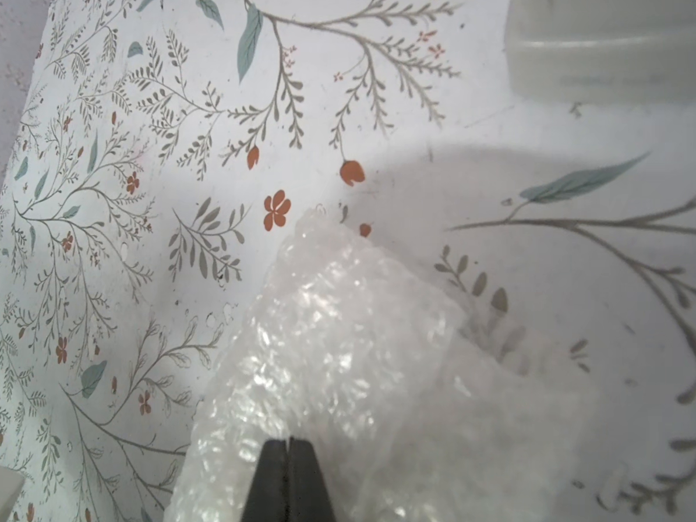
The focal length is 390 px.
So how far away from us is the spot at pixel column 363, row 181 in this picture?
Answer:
About 15.2cm from the camera.
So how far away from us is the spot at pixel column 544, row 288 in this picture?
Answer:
About 12.0cm from the camera.
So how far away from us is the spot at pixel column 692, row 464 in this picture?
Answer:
About 10.3cm from the camera.
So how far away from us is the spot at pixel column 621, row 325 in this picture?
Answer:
About 11.1cm from the camera.
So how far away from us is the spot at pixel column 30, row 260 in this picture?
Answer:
About 30.3cm from the camera.
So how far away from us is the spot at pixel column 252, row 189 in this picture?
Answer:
About 18.1cm from the camera.
